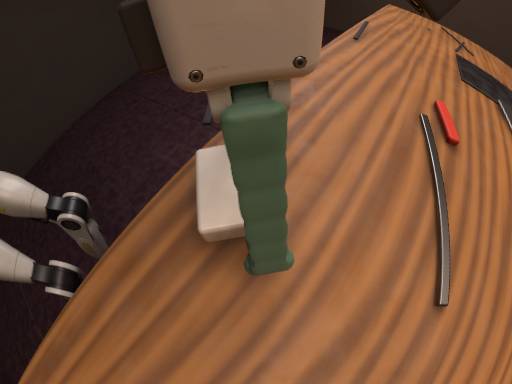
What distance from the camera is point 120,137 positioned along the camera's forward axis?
1.434m

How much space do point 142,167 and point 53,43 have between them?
4.867 ft

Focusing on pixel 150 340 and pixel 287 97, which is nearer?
pixel 287 97

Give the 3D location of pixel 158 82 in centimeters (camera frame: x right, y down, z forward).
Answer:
(-87.8, -98.6, 178.6)

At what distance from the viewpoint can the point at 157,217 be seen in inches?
8.39

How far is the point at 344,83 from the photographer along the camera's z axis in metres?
0.310

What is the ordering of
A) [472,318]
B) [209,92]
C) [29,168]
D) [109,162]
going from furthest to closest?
[29,168], [109,162], [472,318], [209,92]

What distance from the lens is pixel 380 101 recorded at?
28.5 centimetres

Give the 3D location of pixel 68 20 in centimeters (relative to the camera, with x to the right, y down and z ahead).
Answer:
(-156.5, -143.2, 107.1)

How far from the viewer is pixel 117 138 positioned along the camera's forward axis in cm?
143.3

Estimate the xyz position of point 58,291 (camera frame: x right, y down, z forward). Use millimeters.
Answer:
(-486, 245, 380)

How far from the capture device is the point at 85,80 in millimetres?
1551

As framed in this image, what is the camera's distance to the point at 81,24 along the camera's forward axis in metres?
1.195

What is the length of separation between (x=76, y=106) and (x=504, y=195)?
261.7 cm

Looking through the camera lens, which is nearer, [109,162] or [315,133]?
[315,133]

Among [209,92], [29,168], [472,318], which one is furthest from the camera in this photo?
[29,168]

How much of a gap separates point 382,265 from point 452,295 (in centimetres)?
8.7

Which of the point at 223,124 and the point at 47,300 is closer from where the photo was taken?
the point at 223,124

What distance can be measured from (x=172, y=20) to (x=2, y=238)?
238.9 centimetres

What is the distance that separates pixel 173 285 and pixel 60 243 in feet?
4.668

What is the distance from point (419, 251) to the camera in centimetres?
17.3

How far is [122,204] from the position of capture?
1133 millimetres

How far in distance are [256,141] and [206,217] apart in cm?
11.5
